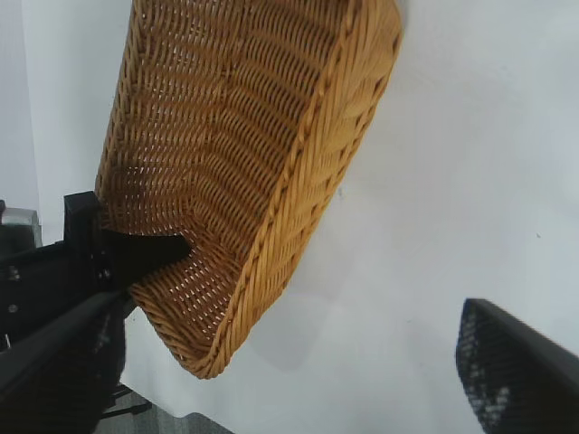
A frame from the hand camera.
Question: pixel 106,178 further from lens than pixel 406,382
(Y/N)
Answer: Y

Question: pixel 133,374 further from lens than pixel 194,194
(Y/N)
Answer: Y

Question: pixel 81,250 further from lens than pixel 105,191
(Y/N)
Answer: N

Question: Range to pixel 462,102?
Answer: 0.251 m

